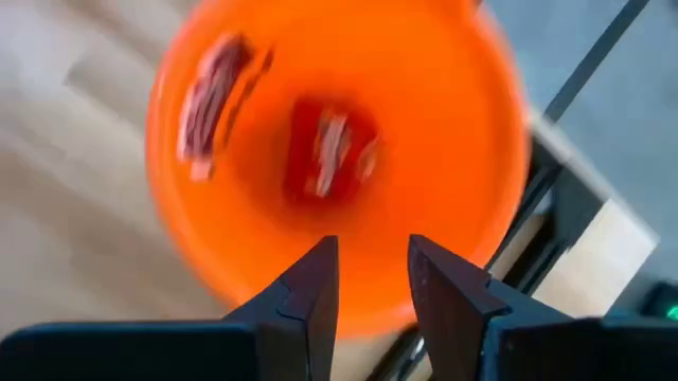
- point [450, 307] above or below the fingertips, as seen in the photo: below
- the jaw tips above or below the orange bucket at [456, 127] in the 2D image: below
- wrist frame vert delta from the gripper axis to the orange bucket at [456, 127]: up: 21 millimeters
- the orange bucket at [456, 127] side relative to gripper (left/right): right
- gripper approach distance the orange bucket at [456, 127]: 99 millimeters
